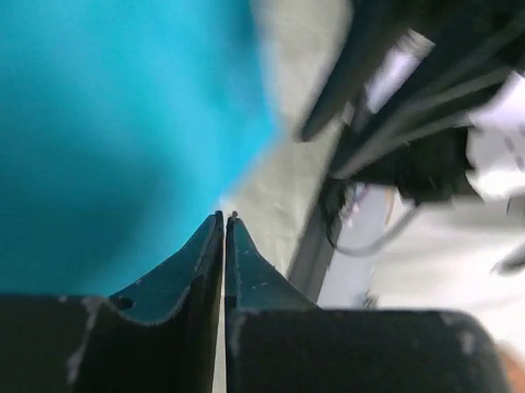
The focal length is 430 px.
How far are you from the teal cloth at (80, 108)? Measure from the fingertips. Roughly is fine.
Estimated at 63 mm.
